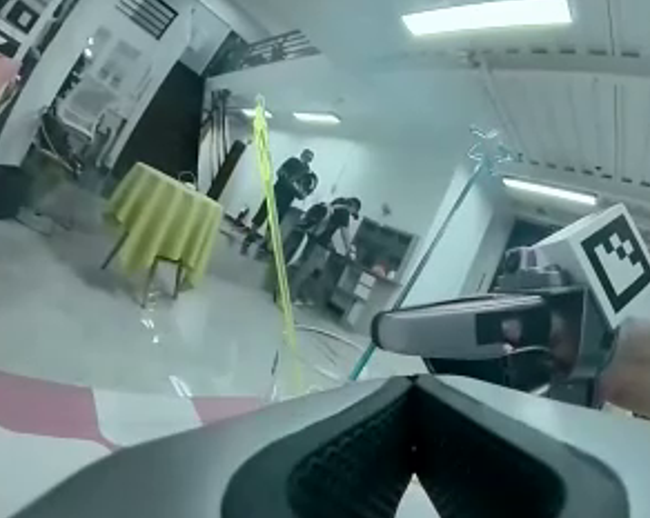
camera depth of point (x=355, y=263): 13.4 feet
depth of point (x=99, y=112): 9.0 feet
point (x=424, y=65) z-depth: 9.2 feet
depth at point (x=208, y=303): 8.5 feet
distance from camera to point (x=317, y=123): 18.1 feet
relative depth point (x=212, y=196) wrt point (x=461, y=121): 4.3 feet
